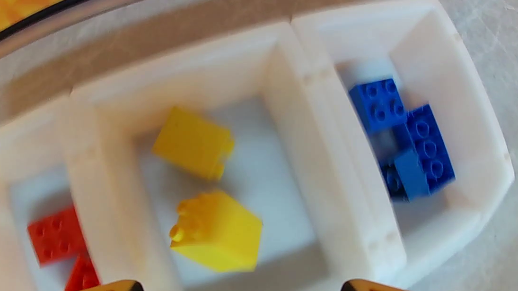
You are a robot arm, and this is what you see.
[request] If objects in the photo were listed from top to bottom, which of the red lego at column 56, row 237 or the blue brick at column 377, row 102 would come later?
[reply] the red lego
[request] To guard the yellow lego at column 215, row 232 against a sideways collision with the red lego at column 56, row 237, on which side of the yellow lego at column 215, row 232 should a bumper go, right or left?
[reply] left
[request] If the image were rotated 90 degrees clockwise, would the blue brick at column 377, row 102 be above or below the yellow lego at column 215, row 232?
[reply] below
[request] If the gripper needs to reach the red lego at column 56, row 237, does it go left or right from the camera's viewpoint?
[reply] left
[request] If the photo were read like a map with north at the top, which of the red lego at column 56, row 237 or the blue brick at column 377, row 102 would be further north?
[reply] the blue brick
